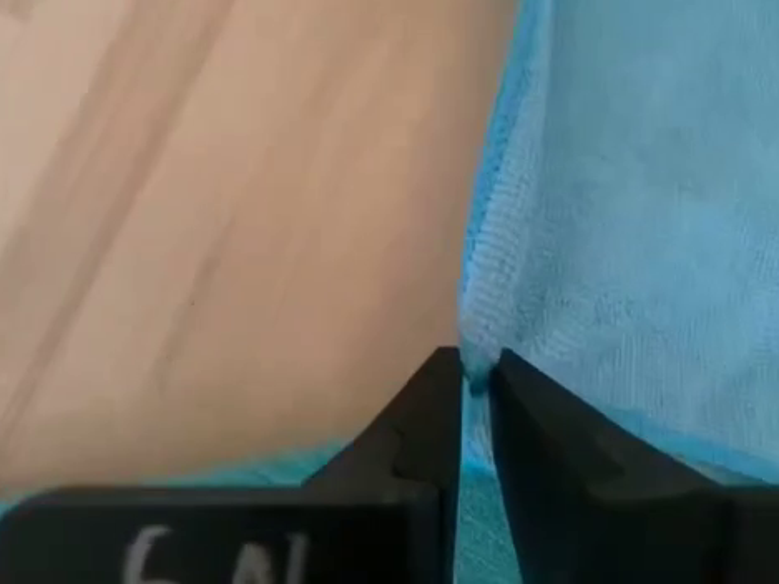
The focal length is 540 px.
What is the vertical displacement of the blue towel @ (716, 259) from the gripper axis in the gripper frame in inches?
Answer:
0.4 inches up
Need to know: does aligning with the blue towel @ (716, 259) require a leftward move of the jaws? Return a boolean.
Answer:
False
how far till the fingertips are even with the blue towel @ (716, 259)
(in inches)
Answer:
~1.7 inches
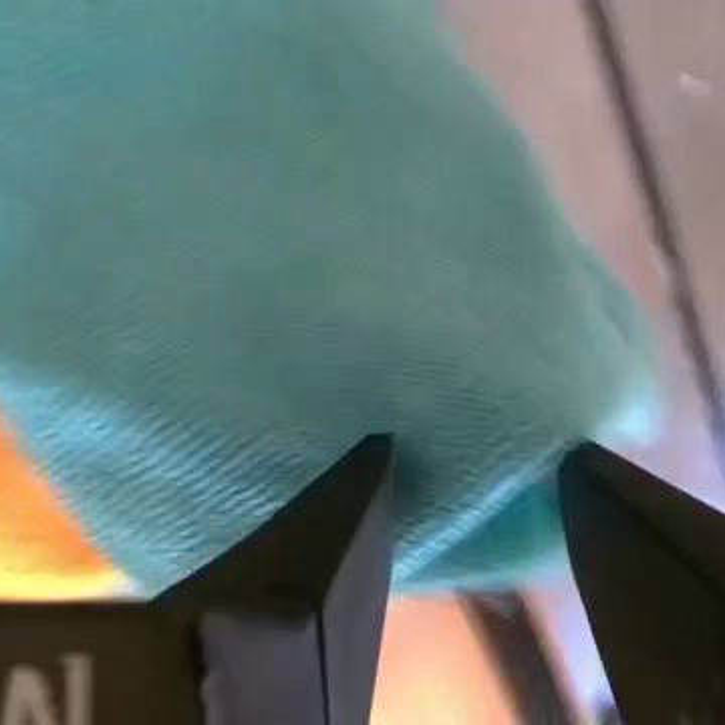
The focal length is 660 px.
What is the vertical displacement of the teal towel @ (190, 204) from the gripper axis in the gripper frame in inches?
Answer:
1.6 inches up
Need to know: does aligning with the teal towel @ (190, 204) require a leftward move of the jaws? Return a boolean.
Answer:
True
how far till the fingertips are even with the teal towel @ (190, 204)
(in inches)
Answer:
~1.3 inches
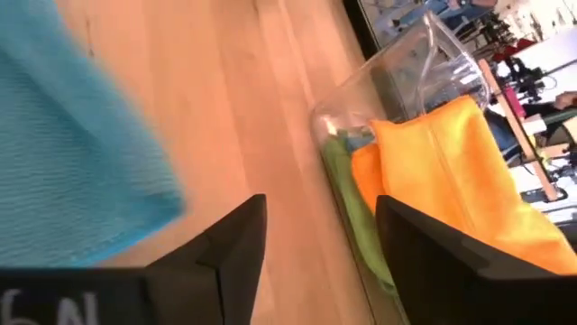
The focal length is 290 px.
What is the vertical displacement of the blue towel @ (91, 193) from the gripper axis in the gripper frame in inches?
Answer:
0.2 inches up
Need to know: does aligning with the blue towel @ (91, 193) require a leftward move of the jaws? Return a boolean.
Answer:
True
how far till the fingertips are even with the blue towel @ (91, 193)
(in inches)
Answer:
~0.3 inches
